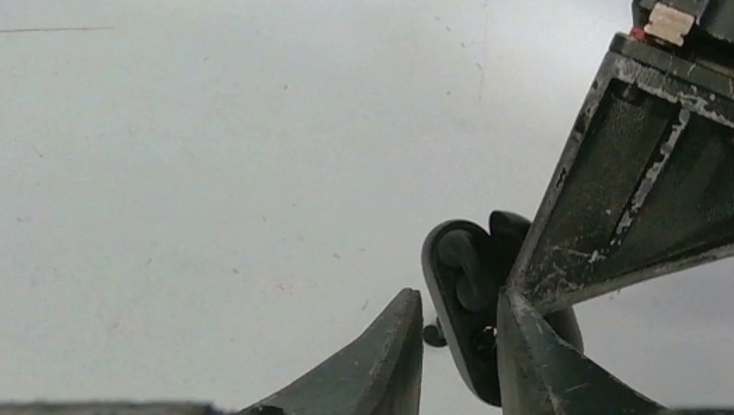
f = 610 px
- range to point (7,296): 335 millimetres
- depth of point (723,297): 512 millimetres
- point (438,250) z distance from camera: 201 millimetres
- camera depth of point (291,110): 394 millimetres
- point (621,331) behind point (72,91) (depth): 116 millimetres
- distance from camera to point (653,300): 485 millimetres
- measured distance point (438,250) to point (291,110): 219 millimetres
